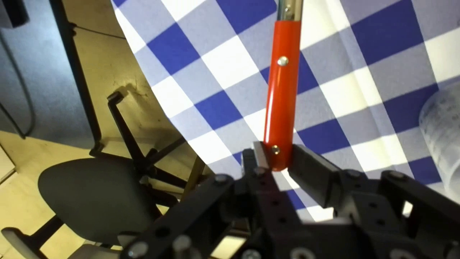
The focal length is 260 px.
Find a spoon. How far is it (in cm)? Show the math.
Position in the image: (283, 93)
Edge pixels: (268, 83), (297, 86)
Size in pixels = √((297 − 268)² + (86 − 83)²) = 29 px
True size ≈ 1.7 cm
Depth = focal length × true size ÷ size in pixels = 260 × 1.7 ÷ 29 = 15.2 cm
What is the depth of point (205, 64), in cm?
27.8
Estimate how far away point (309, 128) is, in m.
0.296
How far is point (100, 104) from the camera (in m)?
1.436
